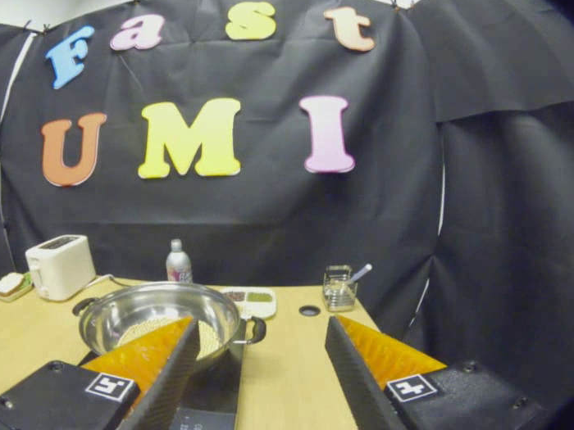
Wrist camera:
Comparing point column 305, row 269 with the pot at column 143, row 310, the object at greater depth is point column 305, row 269.
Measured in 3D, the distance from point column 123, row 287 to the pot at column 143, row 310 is 35.2 cm.
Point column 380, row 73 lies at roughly 82.6 cm from the camera.
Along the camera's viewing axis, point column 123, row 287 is 67.2 cm out.
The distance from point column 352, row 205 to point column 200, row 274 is 59.4 cm.
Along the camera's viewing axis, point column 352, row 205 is 89.0 cm out.
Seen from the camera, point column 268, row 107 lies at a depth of 84.0 cm.
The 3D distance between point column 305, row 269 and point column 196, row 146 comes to 61.4 cm.
